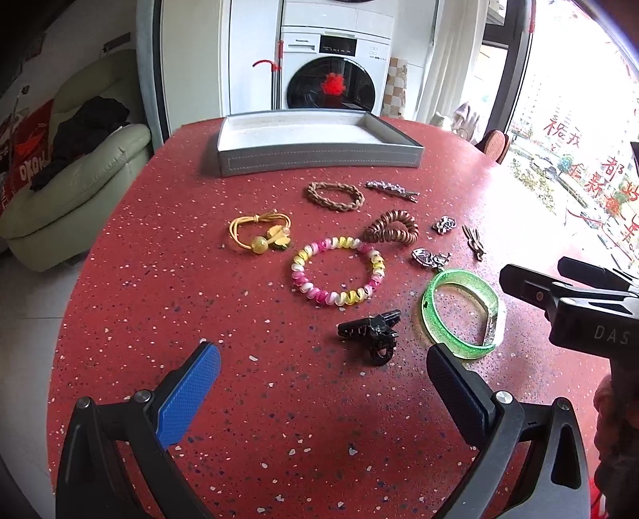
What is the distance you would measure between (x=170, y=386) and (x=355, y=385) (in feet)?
0.330

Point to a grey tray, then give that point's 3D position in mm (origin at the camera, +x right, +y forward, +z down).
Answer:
(320, 158), at (-3, 289, -146)

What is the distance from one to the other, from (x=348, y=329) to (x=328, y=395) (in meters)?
0.041

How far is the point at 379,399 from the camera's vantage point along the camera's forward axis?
12.8cm

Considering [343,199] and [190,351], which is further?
[343,199]

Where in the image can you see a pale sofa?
(80, 172)

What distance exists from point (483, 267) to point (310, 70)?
1.305 m

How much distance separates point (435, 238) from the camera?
22.8 cm

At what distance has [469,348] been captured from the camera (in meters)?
0.136

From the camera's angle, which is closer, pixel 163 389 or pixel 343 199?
pixel 163 389

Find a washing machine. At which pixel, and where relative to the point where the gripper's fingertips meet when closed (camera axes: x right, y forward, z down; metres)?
[336,72], offset (0.073, 0.855, -1.100)

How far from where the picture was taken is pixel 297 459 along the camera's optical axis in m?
0.102

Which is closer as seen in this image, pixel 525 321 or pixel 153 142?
pixel 525 321

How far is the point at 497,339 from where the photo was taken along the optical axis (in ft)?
0.456

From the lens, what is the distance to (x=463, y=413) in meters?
0.068

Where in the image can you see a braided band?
[336,196]

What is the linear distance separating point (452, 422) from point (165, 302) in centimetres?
21.5

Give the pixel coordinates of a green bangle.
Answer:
(459,280)

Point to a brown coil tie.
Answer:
[393,226]

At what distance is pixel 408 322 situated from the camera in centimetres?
16.4

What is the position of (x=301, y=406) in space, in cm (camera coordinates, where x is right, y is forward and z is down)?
(-1.1, 12.3, 7.4)

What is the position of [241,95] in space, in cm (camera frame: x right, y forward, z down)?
(-43.3, 102.0, -95.8)

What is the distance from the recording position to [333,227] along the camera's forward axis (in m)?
0.222
